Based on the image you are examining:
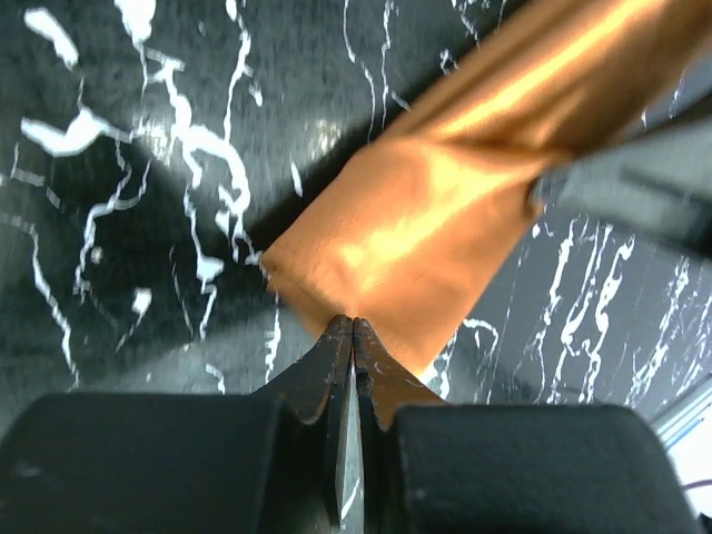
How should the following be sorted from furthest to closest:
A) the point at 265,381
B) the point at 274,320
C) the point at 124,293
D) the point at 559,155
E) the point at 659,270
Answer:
the point at 659,270 → the point at 559,155 → the point at 274,320 → the point at 124,293 → the point at 265,381

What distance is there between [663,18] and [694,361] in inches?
18.53

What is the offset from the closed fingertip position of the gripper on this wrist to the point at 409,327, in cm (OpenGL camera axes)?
(2.3, -0.3, -2.4)

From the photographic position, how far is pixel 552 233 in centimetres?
23.7

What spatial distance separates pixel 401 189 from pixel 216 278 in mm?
67

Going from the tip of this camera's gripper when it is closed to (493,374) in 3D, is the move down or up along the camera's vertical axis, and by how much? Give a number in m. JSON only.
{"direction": "down", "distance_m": 0.041}

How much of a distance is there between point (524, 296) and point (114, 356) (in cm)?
20.3

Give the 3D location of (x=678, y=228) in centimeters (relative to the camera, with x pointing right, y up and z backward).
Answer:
(13.7, 1.8, -18.3)

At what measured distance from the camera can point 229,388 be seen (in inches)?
6.05

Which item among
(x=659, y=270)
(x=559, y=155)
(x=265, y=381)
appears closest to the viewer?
(x=265, y=381)

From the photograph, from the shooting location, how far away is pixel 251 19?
0.12 m

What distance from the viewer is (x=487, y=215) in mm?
182

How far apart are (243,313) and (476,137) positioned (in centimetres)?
10.5

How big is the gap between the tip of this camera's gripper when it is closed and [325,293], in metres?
0.01

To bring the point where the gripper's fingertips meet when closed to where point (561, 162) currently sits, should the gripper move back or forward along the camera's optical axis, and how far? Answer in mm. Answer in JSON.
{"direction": "forward", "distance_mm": 42}

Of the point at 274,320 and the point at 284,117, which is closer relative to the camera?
the point at 284,117

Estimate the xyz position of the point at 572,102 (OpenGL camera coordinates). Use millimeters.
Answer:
(93, 73, -185)

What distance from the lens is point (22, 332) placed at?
0.365 ft

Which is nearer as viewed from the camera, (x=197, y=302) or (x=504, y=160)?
(x=197, y=302)

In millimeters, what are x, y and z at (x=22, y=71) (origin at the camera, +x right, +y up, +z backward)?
(-73, 44, -94)

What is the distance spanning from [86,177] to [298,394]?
7.8cm

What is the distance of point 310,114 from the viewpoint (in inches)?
5.31

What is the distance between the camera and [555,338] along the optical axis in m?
0.28

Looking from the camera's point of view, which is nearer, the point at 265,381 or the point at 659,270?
the point at 265,381

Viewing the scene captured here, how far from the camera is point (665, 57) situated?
0.21 meters

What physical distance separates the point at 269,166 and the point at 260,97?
20 mm

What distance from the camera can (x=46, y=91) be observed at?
9.7cm
